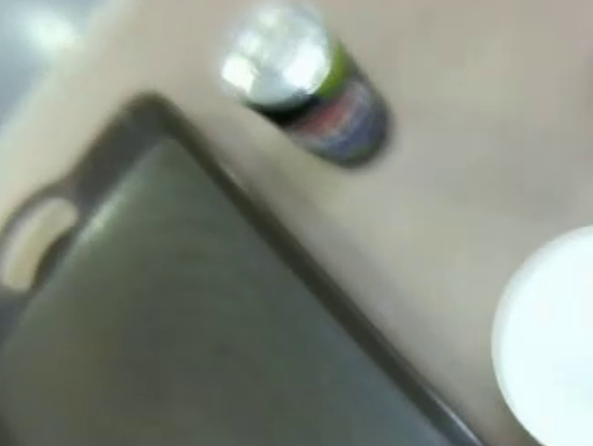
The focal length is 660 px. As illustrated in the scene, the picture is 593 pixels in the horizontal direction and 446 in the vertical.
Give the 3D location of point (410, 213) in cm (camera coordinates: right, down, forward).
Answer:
(6.3, -0.6, 36.0)

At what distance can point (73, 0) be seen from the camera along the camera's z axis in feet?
5.228

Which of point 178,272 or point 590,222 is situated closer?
point 590,222

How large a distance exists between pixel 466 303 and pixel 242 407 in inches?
5.77

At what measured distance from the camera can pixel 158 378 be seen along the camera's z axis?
40.6 centimetres

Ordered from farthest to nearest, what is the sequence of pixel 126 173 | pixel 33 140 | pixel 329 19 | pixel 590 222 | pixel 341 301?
pixel 33 140 → pixel 126 173 → pixel 329 19 → pixel 341 301 → pixel 590 222

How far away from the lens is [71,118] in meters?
0.473

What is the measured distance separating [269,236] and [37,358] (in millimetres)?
205

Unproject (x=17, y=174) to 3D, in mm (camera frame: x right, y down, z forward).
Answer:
(-220, -42, 487)

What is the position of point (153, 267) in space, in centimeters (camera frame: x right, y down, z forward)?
(-9.3, 2.7, 42.0)

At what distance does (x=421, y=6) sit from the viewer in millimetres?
379

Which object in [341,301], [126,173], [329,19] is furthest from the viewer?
[126,173]

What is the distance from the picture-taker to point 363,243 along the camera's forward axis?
1.208 feet

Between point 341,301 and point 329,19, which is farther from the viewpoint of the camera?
point 329,19

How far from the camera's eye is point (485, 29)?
0.361m

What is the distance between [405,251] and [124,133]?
0.662ft

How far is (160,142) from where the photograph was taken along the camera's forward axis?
43.2 cm

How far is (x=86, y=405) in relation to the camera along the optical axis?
1.402 feet

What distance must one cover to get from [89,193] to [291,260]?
0.158 metres

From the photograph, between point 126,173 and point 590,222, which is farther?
point 126,173

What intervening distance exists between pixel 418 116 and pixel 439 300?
4.13 inches

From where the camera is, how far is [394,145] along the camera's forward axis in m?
0.370

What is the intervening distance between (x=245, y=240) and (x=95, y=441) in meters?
0.176
